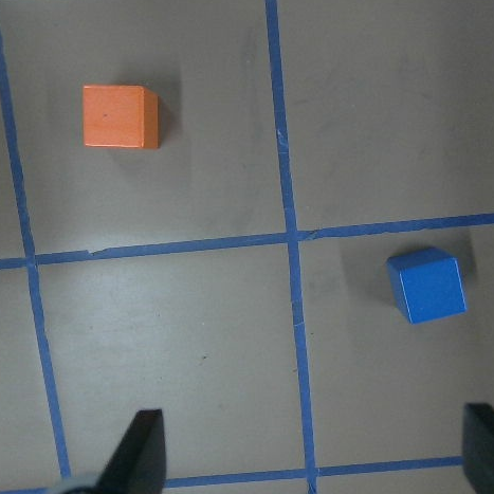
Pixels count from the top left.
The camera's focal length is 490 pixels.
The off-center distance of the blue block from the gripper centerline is 11.3cm right.
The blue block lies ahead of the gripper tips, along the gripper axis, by 24.9cm.
